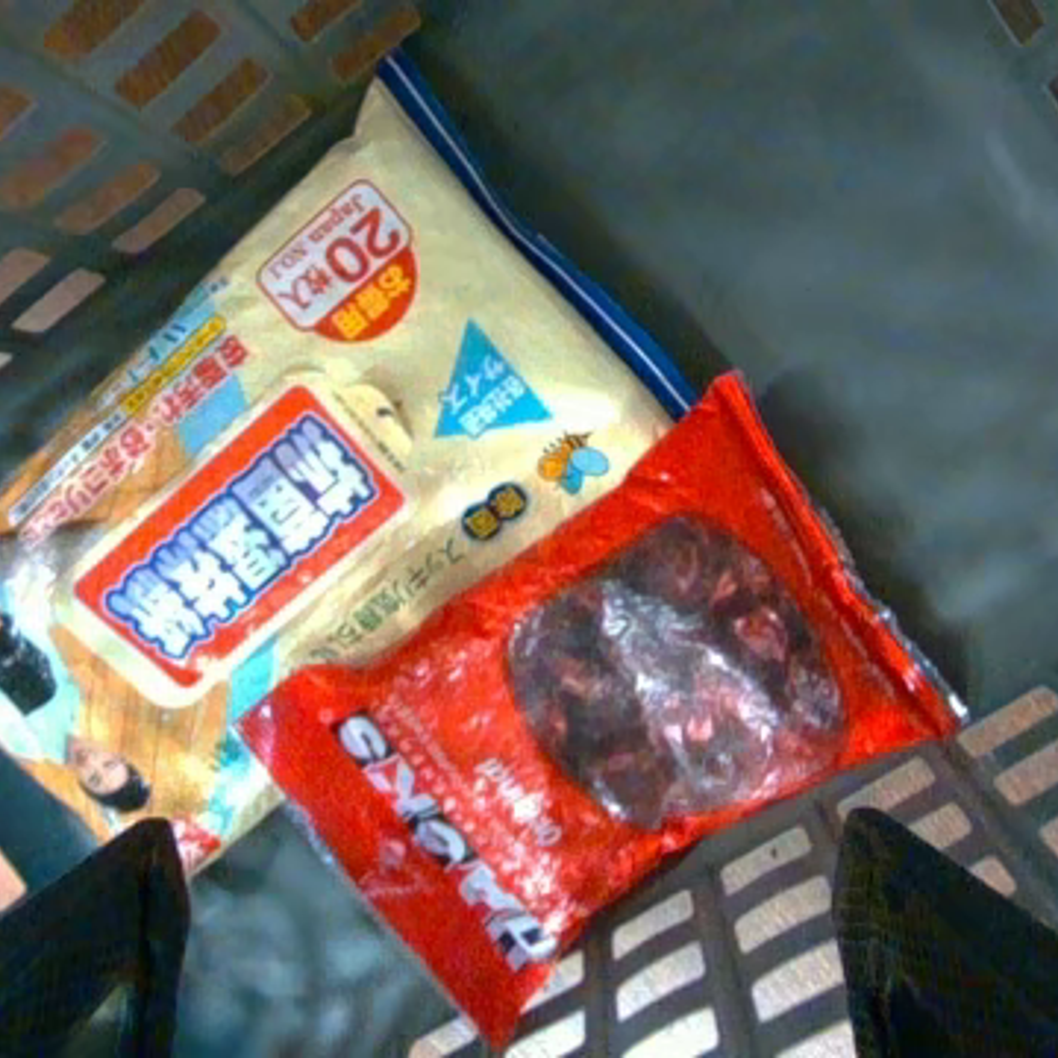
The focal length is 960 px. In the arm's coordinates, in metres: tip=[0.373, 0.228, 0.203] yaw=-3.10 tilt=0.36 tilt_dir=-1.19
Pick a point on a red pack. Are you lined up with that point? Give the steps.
Red pack: at (668, 671)
Where the gripper would land: (584, 592)
Offset right in the picture ≈ 0.022 m
Offset up in the picture ≈ -0.021 m
Picture right, in the arm's axes = (cos(yaw), sin(yaw)) = (cos(-3.10), sin(-3.10)) = (-0.999, -0.042)
Picture up, in the arm's axes = (-sin(yaw), cos(yaw)) = (0.042, -0.999)
Move = offset right * picture right + offset up * picture up = 0.022 * (-0.999, -0.042) + (-0.021) * (0.042, -0.999) = (-0.023, 0.020) m
New position = tip + move = (0.373, 0.228) + (-0.023, 0.020) = (0.350, 0.248) m
Length of the move = sqrt((-0.023)^2 + 0.020^2) = 0.030 m
Lined up (within 0.02 m)? 0.030 >= 0.02, so no
